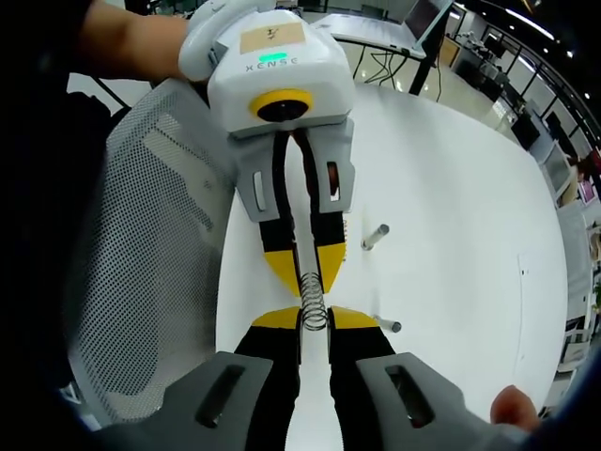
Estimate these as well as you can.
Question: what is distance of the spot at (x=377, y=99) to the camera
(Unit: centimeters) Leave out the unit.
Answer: 38.6

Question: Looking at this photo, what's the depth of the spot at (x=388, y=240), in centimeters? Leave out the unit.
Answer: 25.2

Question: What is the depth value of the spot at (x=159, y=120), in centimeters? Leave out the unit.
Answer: 16.1

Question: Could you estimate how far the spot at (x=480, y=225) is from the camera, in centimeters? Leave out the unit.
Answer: 27.0

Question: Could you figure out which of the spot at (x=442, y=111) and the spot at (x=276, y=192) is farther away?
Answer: spot at (x=442, y=111)

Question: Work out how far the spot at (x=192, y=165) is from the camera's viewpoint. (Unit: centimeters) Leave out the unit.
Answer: 23.4

